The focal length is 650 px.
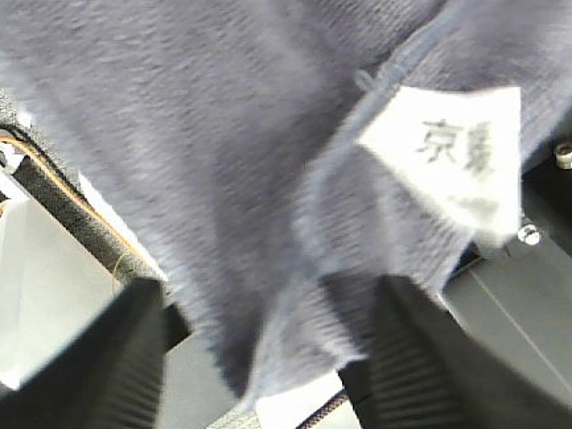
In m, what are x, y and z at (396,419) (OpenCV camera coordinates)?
(0.019, 0.035, 0.119)

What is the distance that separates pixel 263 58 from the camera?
0.138 metres

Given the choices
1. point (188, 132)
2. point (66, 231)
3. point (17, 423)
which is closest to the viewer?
point (17, 423)

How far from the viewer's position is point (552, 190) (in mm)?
303

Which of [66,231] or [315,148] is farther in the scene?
[66,231]

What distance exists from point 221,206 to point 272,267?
1.7 cm

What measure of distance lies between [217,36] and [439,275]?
68 mm

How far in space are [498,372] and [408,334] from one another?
2.3 centimetres

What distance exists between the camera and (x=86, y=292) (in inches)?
40.49

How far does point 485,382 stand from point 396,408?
3.6 centimetres

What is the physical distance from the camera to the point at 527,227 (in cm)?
32.9

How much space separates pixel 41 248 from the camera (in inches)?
37.79

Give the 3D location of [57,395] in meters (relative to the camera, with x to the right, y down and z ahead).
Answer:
(-0.027, 0.022, 0.081)

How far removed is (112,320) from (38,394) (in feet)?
0.066

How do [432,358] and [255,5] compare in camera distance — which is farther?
[255,5]

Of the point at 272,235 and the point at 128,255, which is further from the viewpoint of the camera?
the point at 128,255

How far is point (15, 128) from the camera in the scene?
3.398 ft

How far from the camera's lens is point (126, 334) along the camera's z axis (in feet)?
0.334

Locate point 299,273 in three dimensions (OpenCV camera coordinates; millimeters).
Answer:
(3, 12, 137)

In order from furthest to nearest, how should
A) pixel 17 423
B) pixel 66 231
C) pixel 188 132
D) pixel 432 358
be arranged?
1. pixel 66 231
2. pixel 188 132
3. pixel 432 358
4. pixel 17 423

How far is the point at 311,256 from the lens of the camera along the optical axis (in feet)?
0.448

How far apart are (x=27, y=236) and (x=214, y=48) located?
2.866 ft

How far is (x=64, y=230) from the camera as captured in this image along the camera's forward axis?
108.1cm
